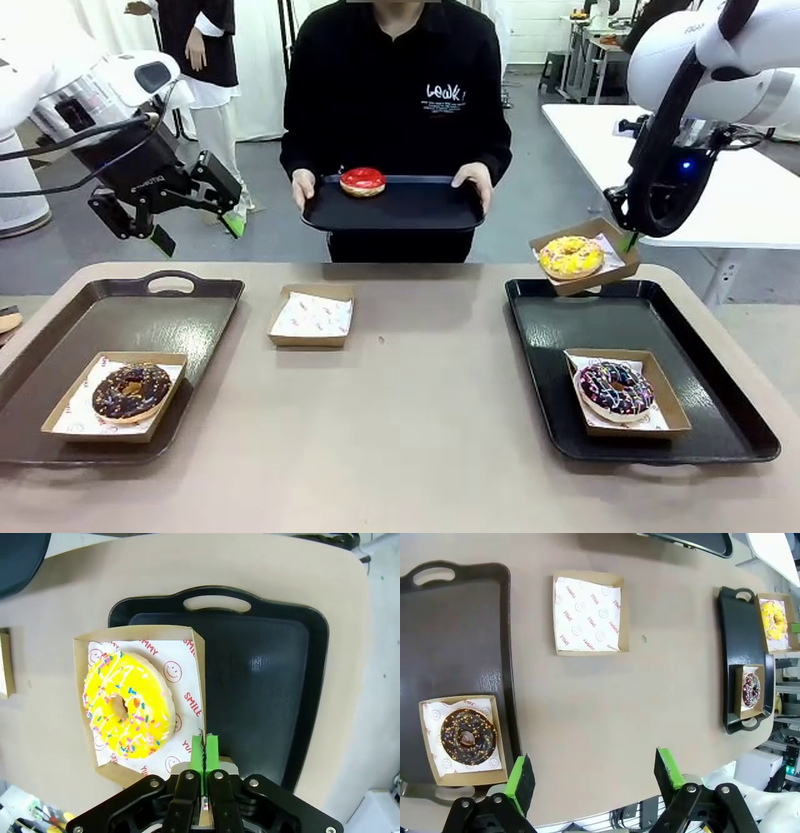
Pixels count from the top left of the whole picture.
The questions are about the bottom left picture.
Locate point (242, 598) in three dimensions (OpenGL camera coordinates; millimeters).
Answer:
(49, 107, -250)

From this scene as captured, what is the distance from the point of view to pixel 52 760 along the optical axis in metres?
0.415

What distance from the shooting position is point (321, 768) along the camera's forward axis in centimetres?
32.9

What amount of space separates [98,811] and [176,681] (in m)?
0.102

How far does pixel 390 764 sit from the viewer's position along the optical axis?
1.201 metres

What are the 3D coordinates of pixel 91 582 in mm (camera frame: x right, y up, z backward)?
(-167, 164, -295)

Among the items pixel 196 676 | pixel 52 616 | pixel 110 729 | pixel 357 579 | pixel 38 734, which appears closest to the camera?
pixel 196 676

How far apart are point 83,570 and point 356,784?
1879 millimetres

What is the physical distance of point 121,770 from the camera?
0.639ft

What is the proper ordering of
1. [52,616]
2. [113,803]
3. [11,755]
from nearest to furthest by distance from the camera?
[113,803]
[52,616]
[11,755]

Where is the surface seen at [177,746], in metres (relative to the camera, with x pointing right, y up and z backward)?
(-0.018, -0.044, -0.171)

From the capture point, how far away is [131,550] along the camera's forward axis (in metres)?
0.275

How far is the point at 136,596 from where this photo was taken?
29.4 cm

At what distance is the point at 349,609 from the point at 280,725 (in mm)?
196

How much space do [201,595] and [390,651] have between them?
1366 mm

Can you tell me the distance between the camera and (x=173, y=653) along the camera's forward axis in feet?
0.512

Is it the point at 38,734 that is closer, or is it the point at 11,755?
the point at 38,734

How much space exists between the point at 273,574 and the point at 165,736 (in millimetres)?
244

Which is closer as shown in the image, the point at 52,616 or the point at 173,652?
the point at 173,652

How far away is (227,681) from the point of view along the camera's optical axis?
30.5cm

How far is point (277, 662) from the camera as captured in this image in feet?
0.947

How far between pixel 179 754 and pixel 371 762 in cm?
167.7
